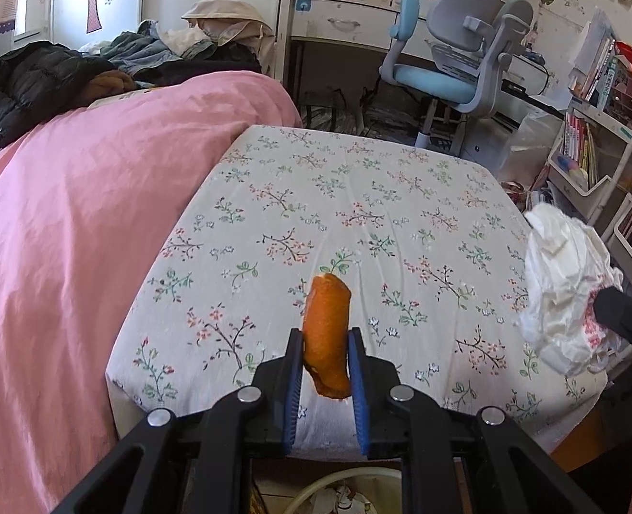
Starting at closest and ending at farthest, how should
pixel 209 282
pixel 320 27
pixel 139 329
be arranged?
1. pixel 139 329
2. pixel 209 282
3. pixel 320 27

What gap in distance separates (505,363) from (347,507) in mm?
342

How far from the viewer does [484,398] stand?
0.606ft

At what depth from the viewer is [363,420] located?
68 millimetres

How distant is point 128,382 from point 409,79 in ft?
3.36

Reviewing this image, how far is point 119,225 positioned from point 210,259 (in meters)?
0.11

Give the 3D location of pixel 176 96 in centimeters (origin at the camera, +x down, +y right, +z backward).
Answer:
(-32.1, -28.1, -47.5)

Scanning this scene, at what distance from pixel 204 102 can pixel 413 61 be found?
0.90 m

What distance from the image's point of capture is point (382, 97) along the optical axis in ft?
4.70

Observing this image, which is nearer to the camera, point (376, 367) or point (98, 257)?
point (376, 367)

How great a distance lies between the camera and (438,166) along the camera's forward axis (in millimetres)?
481

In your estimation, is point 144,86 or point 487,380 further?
point 144,86

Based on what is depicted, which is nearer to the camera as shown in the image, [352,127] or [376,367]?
[376,367]

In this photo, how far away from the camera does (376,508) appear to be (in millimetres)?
372

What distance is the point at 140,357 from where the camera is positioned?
0.18m

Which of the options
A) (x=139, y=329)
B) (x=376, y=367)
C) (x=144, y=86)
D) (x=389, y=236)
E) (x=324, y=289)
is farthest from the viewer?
(x=144, y=86)

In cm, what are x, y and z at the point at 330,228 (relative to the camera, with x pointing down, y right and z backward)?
(-3.1, 1.5, -31.6)

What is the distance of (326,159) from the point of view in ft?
1.44

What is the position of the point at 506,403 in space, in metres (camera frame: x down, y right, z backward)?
(0.119, 0.156, -0.181)

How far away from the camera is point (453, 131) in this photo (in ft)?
4.15

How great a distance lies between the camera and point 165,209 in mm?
297

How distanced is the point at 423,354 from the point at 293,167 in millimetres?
309

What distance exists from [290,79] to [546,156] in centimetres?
113.0
